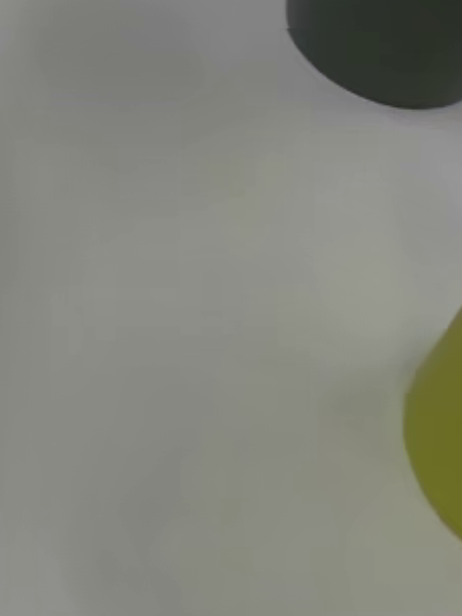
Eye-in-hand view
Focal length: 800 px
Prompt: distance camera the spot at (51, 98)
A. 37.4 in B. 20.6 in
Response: B.

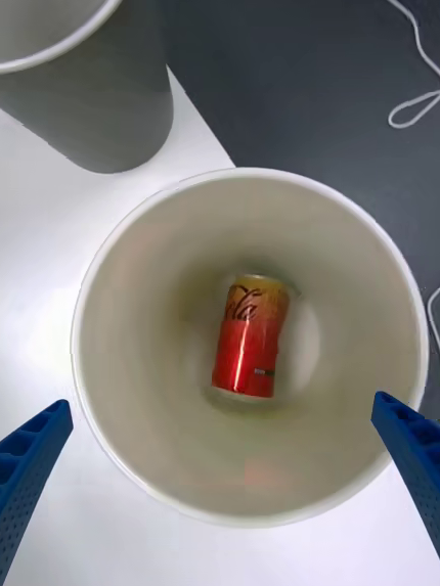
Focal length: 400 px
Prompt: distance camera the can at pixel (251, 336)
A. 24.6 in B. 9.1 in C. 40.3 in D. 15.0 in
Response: D.

